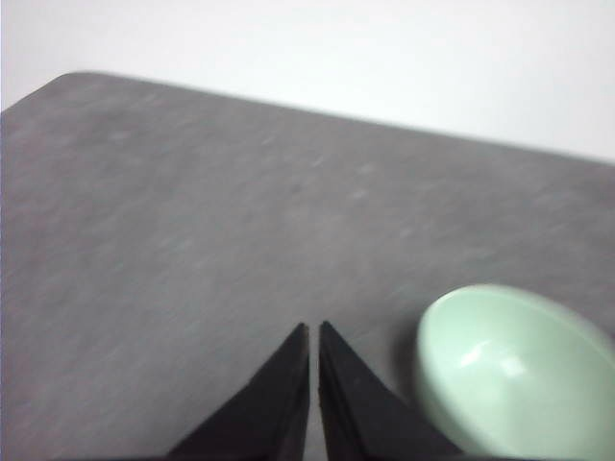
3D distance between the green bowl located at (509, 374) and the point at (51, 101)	60 cm
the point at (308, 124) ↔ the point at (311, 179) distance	19 cm
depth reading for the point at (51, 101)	56 cm
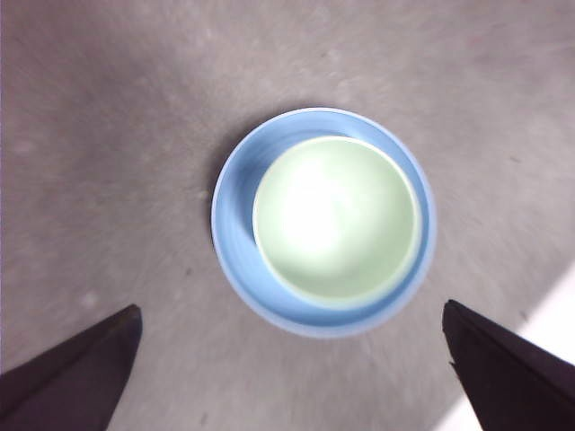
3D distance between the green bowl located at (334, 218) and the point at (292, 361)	13 cm
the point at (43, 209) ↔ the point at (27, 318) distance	9 cm
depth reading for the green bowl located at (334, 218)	38 cm
